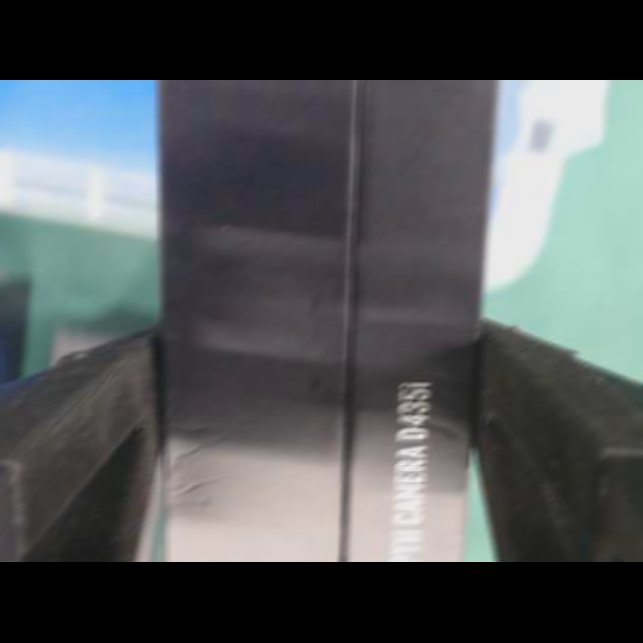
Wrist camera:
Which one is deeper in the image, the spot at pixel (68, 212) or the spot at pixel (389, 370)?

The spot at pixel (68, 212)

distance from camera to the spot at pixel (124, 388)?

13.3 centimeters

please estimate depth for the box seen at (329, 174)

12.9 centimeters

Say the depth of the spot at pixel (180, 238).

13.1 centimeters

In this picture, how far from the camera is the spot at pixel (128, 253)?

46.5 centimeters

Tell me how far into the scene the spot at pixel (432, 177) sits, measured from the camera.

13.0 centimeters

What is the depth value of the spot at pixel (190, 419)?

13.9 centimeters

